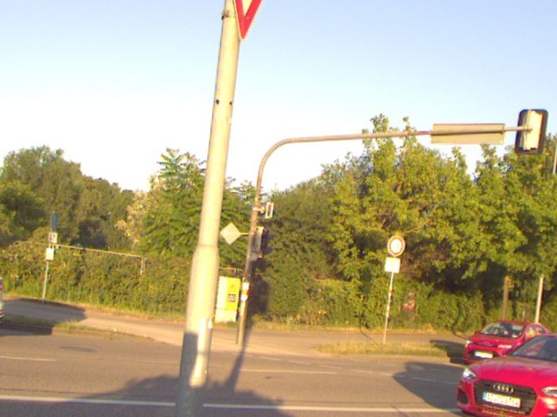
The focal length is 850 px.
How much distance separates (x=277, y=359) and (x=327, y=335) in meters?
10.9

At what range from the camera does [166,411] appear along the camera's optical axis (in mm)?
9683

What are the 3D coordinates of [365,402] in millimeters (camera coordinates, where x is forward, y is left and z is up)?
(13015, -1343, -2906)

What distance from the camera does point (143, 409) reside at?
9.50 m

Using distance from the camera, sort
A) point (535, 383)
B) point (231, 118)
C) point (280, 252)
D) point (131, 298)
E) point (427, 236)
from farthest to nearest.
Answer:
1. point (427, 236)
2. point (280, 252)
3. point (131, 298)
4. point (535, 383)
5. point (231, 118)

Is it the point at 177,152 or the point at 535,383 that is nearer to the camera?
the point at 535,383

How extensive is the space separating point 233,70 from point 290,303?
28.0 m

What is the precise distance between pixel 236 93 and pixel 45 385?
22.7ft

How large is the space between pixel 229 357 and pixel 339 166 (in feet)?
66.5

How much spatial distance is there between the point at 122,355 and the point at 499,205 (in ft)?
71.9

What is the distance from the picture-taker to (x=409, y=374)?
65.6ft

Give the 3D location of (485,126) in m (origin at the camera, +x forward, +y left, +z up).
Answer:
(19.76, -4.67, 1.76)

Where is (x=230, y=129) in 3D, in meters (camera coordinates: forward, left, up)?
(4.87, 0.28, 0.43)

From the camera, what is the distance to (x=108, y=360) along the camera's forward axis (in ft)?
48.6

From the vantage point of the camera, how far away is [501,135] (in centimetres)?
1957

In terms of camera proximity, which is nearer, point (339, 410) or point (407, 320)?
point (339, 410)

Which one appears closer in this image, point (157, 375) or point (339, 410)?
point (339, 410)

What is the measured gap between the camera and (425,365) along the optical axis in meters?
24.7

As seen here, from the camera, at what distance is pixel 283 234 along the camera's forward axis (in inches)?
1284

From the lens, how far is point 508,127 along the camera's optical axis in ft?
64.1

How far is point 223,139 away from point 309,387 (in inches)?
399

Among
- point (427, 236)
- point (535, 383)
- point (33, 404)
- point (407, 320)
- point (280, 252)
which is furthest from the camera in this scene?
point (407, 320)

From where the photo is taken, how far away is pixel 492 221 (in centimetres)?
3573
